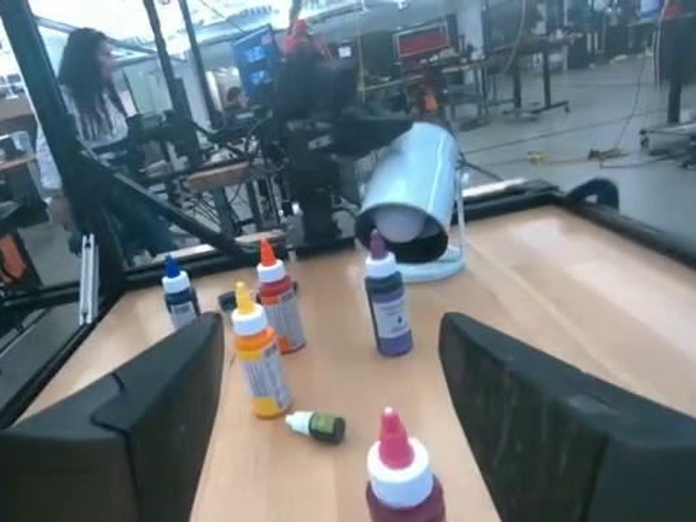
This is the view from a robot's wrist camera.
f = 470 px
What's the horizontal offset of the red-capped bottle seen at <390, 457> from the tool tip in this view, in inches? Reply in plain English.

The left/right gap between the gripper fingers and the red-capped bottle seen at <390, 457> measures 1.2in right.

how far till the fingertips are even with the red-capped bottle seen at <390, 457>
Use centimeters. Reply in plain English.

The red-capped bottle seen at <390, 457> lies ahead of the gripper tips, along the gripper axis, by 6.1cm.

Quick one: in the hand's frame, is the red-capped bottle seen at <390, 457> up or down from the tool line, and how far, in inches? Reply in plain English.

In the gripper frame, the vertical correction needed to align with the red-capped bottle seen at <390, 457> is 3.6in down.

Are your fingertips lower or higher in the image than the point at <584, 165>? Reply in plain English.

In the image, the fingertips appear lower than the point at <584, 165>.

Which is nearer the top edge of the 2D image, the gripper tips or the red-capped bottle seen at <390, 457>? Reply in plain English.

The gripper tips are closer to the top edge than the red-capped bottle seen at <390, 457>.

